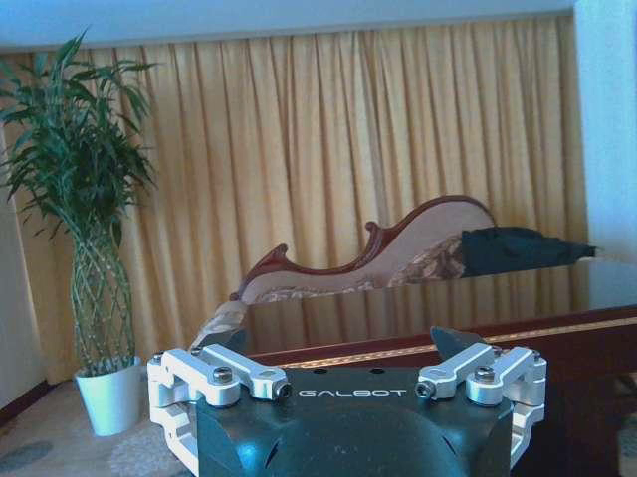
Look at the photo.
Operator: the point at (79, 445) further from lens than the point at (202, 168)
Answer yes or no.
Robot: No
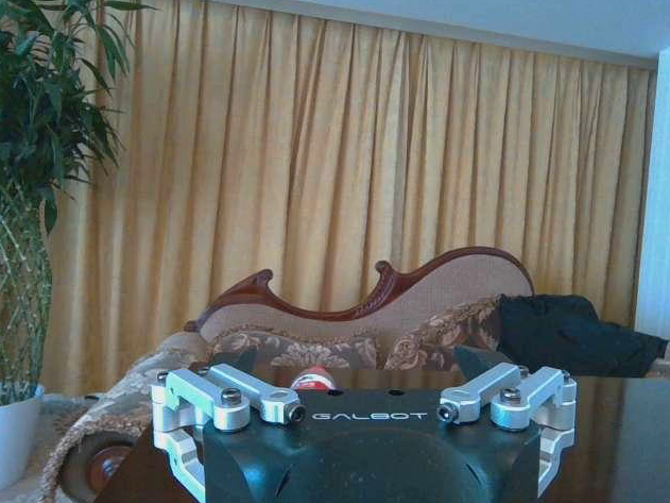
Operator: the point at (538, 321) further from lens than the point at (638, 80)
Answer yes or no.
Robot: No
